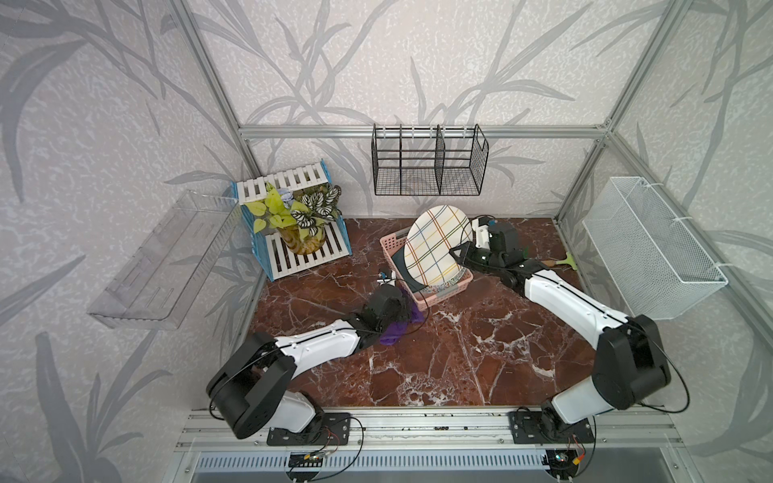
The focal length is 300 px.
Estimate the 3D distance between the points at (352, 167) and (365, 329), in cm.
65.9
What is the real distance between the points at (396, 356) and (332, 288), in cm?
32.2
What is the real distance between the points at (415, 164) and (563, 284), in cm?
69.1
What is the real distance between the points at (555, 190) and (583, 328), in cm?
81.7
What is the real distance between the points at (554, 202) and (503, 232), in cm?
70.6
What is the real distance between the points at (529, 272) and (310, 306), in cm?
69.3
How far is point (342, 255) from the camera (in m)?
1.102
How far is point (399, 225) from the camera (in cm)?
121.4
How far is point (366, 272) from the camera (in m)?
1.062
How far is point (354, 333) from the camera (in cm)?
60.8
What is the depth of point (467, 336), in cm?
91.0
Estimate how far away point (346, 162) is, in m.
1.070
